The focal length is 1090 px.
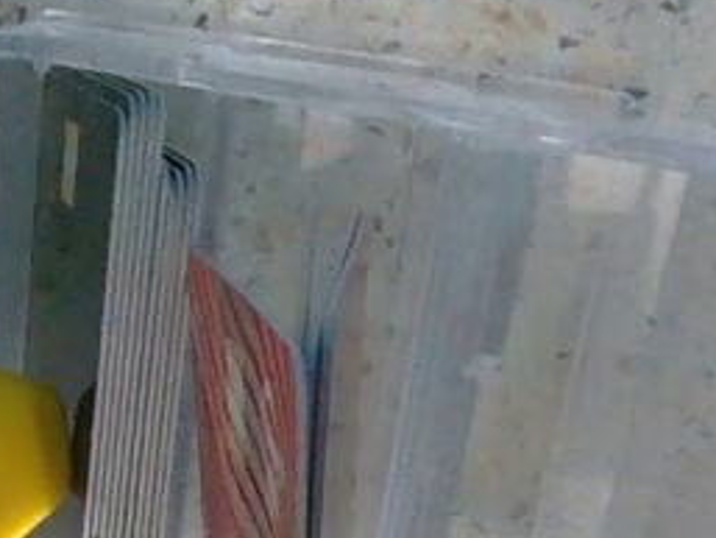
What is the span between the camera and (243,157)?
16.6 centimetres

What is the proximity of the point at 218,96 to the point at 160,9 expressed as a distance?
17mm

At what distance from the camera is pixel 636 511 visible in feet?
0.549

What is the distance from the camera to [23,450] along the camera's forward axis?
5.04 inches

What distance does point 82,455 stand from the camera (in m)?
0.135

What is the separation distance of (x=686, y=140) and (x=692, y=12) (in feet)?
0.057

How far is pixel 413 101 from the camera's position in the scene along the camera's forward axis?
0.164m

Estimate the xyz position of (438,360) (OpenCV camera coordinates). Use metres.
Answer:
(0.012, 0.014, 0.166)

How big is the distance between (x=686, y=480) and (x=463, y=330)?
0.133 ft

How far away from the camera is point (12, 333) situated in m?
0.185

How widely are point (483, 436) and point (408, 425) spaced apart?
0.012m

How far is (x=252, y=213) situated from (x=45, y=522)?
56mm

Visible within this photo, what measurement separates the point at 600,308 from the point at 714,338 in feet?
0.055

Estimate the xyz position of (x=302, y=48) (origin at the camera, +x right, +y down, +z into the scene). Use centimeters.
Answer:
(-0.9, -3.3, 16.7)

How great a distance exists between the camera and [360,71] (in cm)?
16.6

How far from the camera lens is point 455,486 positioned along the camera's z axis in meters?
0.171

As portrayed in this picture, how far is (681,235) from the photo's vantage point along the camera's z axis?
15.9 cm

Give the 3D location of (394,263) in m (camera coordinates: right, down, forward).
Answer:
(0.005, -0.001, 0.165)
